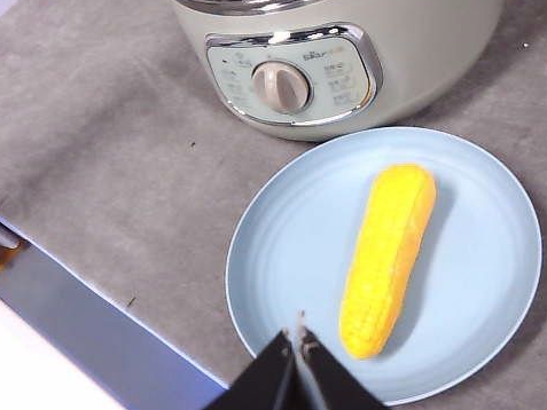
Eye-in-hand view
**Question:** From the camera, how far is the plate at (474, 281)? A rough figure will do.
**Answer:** Close to 0.32 meters.

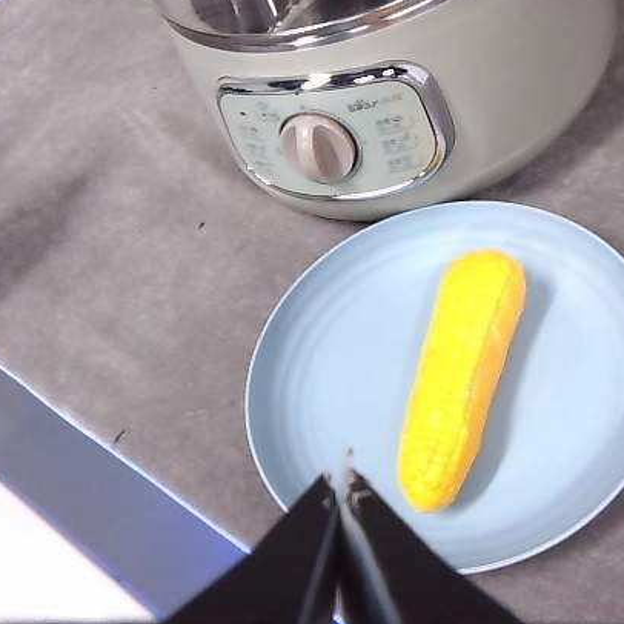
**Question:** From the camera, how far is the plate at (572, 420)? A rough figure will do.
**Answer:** Close to 0.32 meters.

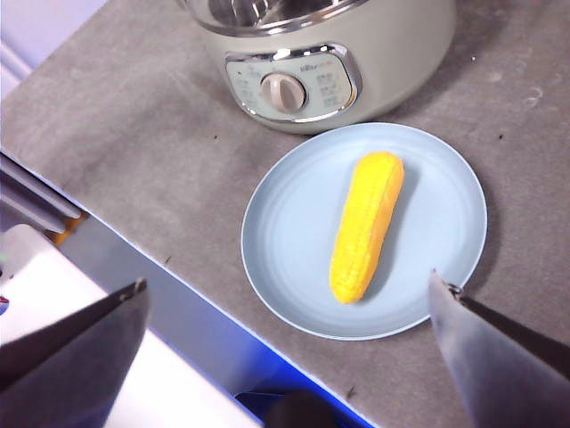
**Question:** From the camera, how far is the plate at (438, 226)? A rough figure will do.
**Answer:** Close to 0.32 meters.

